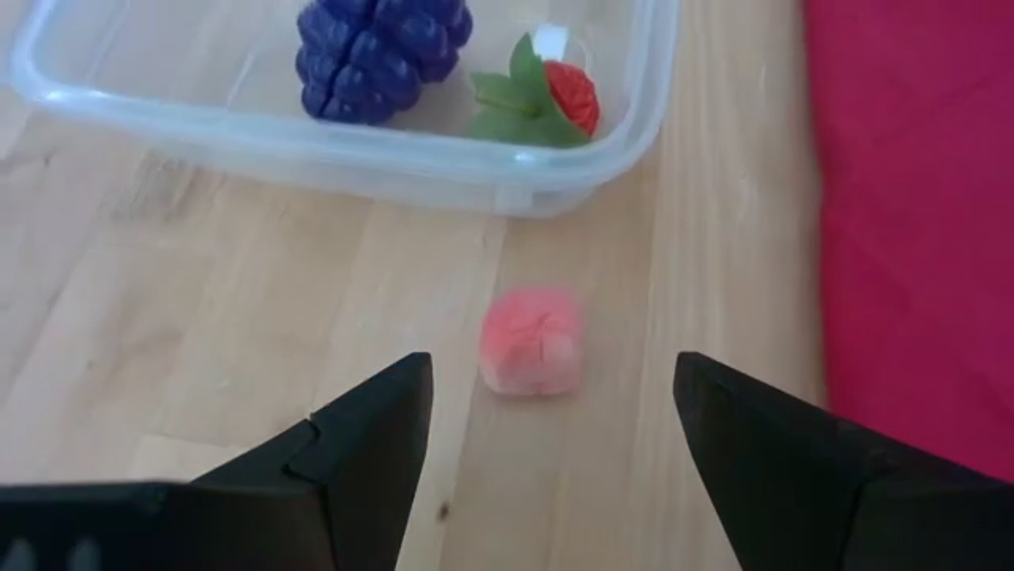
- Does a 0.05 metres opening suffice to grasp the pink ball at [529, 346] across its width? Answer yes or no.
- Yes.
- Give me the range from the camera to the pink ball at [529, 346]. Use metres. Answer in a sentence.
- Seen from the camera, the pink ball at [529, 346] lies at a depth of 0.128 metres.
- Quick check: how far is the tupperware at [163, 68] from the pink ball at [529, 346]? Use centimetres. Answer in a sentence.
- The estimated distance from the pink ball at [529, 346] to the tupperware at [163, 68] is 18.8 centimetres.
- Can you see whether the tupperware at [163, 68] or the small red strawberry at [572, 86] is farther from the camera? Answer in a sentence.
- Between the tupperware at [163, 68] and the small red strawberry at [572, 86], the one lying at greater depth is the tupperware.
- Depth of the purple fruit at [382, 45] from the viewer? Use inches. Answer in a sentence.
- Relative to the camera, the purple fruit at [382, 45] sits at a depth of 6.0 inches.
